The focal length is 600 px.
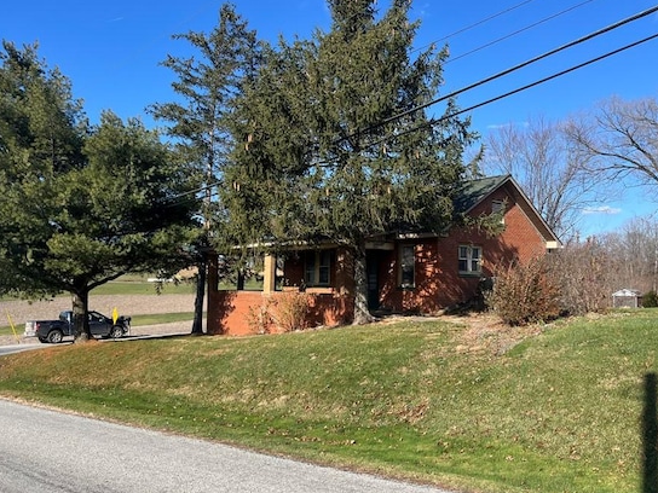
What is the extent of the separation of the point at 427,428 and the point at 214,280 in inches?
767

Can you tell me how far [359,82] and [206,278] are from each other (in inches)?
583

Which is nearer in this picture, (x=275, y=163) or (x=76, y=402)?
(x=76, y=402)

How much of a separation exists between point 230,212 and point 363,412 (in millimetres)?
9471

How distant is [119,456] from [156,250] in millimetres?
13870

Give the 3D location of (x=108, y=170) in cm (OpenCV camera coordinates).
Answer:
(-764, -261, 2104)

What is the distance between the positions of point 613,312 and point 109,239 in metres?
16.6

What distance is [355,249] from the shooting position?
19316 millimetres

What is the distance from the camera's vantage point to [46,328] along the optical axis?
35.3m

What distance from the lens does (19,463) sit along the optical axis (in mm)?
7532

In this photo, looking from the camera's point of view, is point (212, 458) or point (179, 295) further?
point (179, 295)

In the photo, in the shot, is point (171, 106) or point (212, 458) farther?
point (171, 106)

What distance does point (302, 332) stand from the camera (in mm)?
18700

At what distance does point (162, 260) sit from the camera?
2284cm

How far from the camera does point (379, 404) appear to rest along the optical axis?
35.3 feet

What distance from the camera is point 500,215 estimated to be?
18.7m

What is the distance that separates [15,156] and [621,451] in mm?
20896

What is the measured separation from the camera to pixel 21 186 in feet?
66.1

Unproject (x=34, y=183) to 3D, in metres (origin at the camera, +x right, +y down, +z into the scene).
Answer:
(-9.53, -2.05, 19.71)

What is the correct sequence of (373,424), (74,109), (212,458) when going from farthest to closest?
(74,109)
(373,424)
(212,458)

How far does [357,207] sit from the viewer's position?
16.2 metres

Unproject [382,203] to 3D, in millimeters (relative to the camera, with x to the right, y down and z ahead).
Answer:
(1413, -1124, 15689)

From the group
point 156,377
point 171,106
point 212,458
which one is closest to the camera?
point 212,458
